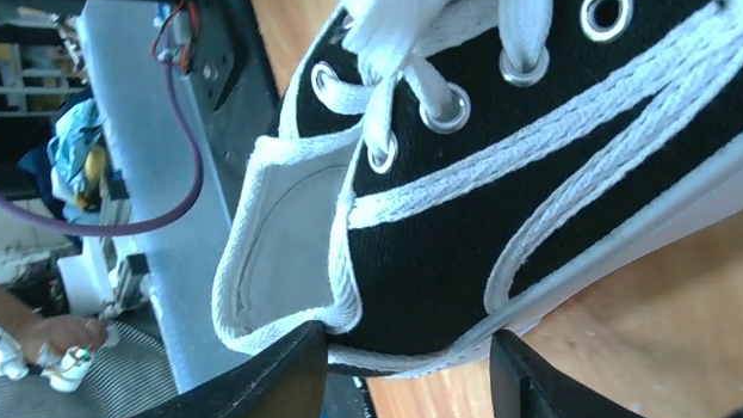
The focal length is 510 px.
Operator: Left or right: which way must the jaws travel to line up with the shoe located at 627,111?
Robot: right
